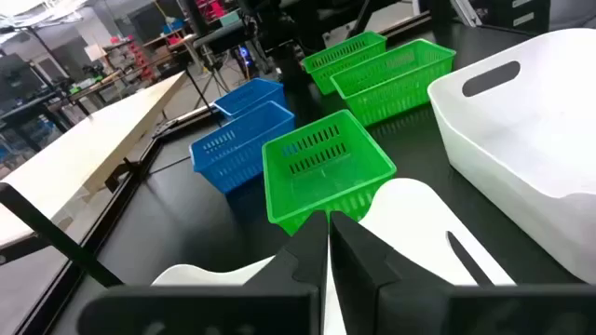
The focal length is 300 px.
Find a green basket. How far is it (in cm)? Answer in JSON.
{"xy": [382, 87], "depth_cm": 44.2}
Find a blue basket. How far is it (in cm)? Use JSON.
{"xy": [226, 156], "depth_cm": 44.8}
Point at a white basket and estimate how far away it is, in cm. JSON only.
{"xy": [518, 129], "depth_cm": 31.5}
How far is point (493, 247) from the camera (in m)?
0.230
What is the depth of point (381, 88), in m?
0.444
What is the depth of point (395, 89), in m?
0.450
